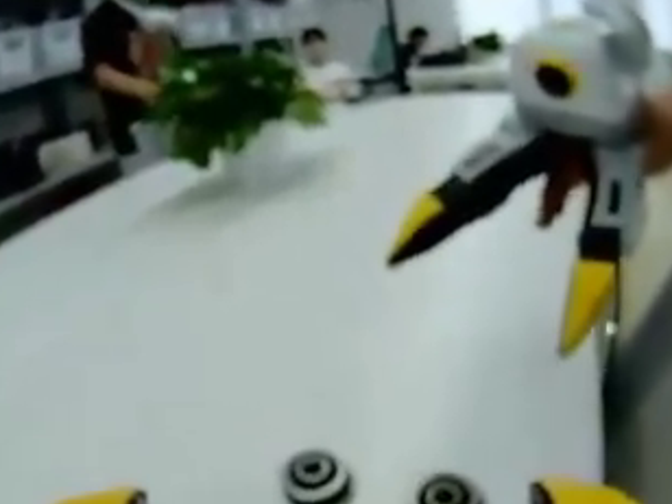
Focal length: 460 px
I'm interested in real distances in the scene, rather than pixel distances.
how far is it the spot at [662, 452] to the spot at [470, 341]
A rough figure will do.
Roughly 19 centimeters
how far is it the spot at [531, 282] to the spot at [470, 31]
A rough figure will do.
Roughly 485 centimeters
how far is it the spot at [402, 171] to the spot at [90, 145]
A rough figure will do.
Roughly 226 centimeters
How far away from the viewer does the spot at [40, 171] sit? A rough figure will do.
Roughly 197 centimeters
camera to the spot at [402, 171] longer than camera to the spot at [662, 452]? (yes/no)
Yes
